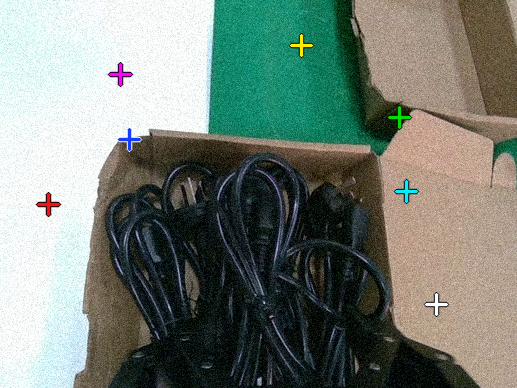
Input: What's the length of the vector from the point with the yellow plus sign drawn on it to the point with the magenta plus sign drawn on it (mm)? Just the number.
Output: 190
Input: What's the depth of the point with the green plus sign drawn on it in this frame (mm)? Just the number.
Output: 308
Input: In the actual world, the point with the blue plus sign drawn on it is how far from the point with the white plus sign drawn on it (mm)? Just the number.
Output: 273
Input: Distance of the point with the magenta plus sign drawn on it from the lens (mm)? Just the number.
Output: 284
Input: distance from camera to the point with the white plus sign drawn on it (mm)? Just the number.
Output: 259
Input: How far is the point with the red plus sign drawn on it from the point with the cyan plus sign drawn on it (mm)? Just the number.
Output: 292
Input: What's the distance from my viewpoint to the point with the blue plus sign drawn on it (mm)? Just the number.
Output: 220
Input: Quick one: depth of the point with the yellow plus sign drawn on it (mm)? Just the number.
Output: 345
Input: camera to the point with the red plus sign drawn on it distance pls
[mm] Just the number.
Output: 242
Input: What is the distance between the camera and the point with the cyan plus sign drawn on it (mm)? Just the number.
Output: 273
